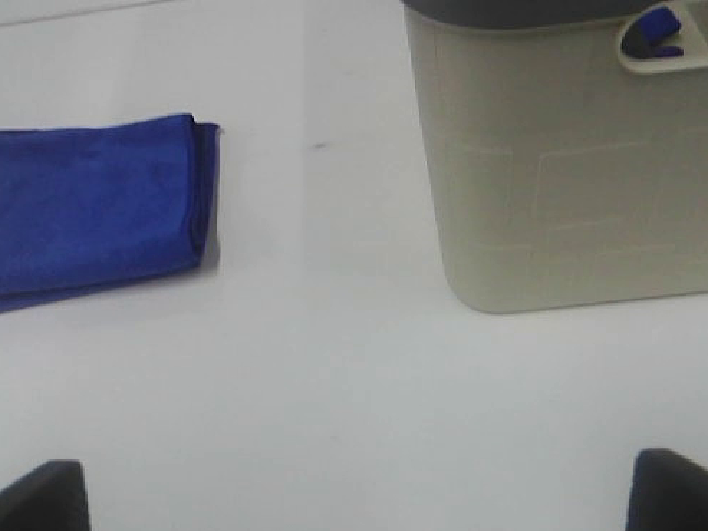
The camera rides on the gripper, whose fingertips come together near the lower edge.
How far are the pincers' tips from the blue towel near (81, 211)? Reply in plain English. 0.414 m in a straight line.
